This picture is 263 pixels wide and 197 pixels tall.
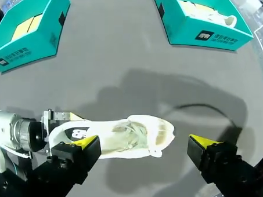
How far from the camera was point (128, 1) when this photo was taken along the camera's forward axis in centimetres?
40.8

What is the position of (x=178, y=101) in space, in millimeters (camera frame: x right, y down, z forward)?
(137, 10, 342)

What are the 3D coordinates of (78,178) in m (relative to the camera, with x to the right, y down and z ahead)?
(-0.039, 0.057, 0.068)

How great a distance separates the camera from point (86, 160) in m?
0.084

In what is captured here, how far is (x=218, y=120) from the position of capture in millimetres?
338

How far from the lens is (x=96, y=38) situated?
0.367 metres

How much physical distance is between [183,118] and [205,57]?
246mm

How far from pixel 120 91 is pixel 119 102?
29 mm

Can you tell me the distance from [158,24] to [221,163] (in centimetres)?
46.4

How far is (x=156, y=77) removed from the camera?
0.352m

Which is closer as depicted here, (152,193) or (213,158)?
(213,158)

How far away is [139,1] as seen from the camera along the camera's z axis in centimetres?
41.1

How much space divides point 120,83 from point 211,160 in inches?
12.01

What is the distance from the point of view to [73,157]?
0.222ft

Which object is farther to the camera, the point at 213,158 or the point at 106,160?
the point at 106,160

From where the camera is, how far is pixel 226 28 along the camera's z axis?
0.254 meters

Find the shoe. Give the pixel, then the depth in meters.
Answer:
(130, 134), 0.251 meters

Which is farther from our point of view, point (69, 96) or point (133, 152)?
point (69, 96)
